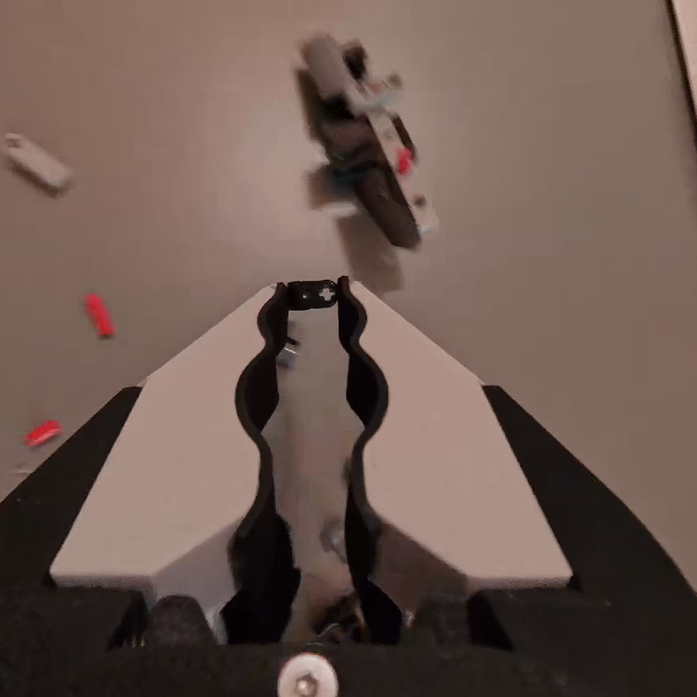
line length the surface at (670, 462) to the surface at (527, 196) (cm)	13.3
distance from camera to the surface at (527, 196) (cm)	23.7
the surface at (121, 578) observed depth (cm)	6.2
which farther the surface at (670, 462) or the surface at (81, 82)	surface at (670, 462)
the surface at (418, 224) distance from lens (cm)	18.8
camera depth of the surface at (194, 486) (cm)	7.3
